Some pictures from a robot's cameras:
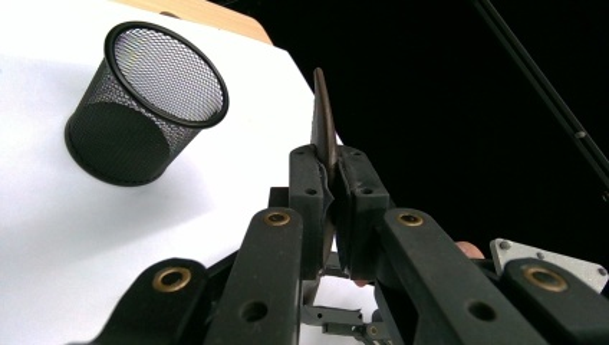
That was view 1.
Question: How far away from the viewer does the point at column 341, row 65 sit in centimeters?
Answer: 126.5 cm

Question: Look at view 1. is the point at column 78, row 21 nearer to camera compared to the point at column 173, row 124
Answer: no

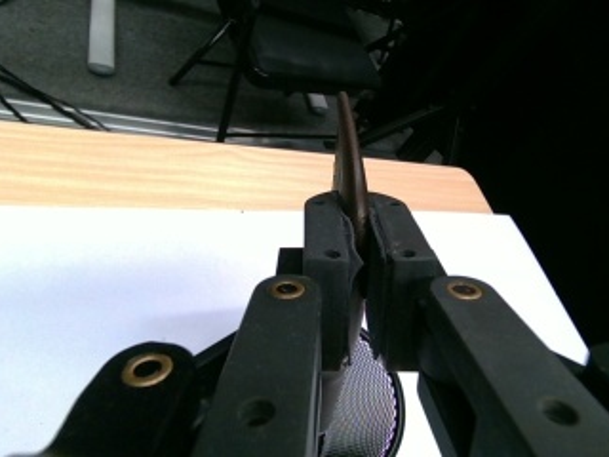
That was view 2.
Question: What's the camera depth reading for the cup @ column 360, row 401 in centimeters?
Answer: 24.3 cm

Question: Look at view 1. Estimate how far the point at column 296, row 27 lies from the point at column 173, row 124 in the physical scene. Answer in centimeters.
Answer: 129.7 cm

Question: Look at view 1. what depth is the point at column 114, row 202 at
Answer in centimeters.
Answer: 24.6 cm

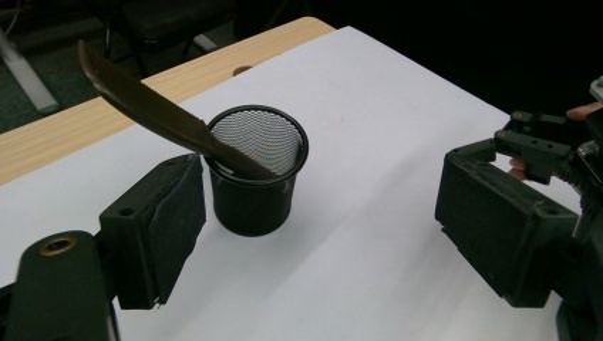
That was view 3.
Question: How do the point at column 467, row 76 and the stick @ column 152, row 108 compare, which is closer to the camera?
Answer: the stick @ column 152, row 108

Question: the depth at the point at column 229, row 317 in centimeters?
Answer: 26.6 cm

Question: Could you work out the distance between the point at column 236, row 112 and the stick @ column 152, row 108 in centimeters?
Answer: 9.5 cm

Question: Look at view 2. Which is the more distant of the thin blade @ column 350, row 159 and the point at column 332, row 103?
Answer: the point at column 332, row 103

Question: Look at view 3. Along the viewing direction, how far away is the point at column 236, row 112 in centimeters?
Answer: 28.1 cm

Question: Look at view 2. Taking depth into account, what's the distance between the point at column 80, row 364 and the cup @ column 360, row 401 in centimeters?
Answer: 17.5 cm

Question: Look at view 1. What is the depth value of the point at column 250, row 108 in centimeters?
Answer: 44.3 cm

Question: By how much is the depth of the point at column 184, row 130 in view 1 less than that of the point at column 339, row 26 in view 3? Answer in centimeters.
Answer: 118.9 cm

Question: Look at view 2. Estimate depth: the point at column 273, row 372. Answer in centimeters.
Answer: 5.6 cm

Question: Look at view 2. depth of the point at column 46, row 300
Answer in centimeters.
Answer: 27.7 cm

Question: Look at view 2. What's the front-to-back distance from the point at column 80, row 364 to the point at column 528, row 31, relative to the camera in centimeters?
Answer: 87.8 cm

